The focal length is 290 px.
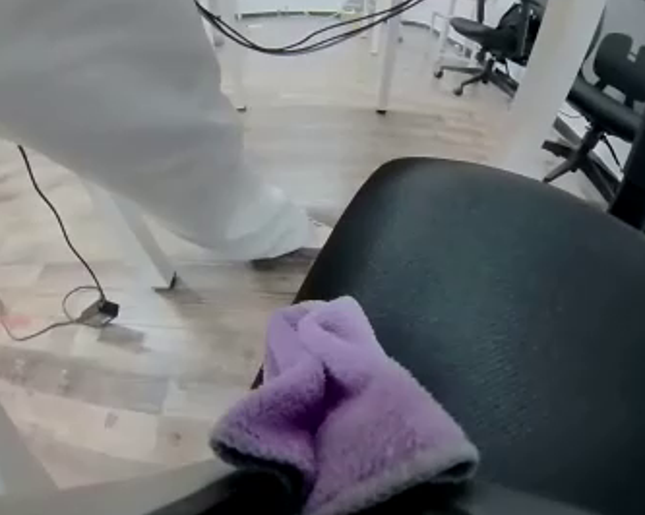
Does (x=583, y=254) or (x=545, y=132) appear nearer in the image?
(x=583, y=254)

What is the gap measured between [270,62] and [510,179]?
2.366m

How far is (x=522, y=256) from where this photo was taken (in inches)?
6.41

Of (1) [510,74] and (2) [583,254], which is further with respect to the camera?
(1) [510,74]

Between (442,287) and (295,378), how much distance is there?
0.099 meters

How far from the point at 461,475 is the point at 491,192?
18.9cm

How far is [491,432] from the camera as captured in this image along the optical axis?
105mm

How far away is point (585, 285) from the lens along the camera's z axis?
0.151m

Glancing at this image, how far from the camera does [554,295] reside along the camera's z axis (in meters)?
0.147

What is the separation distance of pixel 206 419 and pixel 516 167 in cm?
70.0

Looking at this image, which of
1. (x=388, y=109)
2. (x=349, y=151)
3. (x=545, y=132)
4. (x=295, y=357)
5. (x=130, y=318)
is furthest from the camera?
(x=388, y=109)

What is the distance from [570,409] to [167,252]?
85.9 cm

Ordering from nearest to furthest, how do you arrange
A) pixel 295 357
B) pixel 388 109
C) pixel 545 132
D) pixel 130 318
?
pixel 295 357
pixel 545 132
pixel 130 318
pixel 388 109

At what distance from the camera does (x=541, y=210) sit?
18.7cm

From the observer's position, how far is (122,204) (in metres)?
0.494

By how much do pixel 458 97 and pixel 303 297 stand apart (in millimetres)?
2046

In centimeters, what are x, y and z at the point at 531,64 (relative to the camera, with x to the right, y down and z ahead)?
(29.0, -28.3, 33.5)

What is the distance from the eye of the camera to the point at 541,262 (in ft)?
0.527

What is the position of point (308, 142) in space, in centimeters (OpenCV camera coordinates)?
(-5.6, -48.1, 120.7)

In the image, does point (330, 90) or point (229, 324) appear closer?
point (229, 324)

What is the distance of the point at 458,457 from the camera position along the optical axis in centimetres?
6.1

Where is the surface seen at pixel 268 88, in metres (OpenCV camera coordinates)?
(-0.316, -1.011, 1.650)

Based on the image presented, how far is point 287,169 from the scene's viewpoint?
1.073m
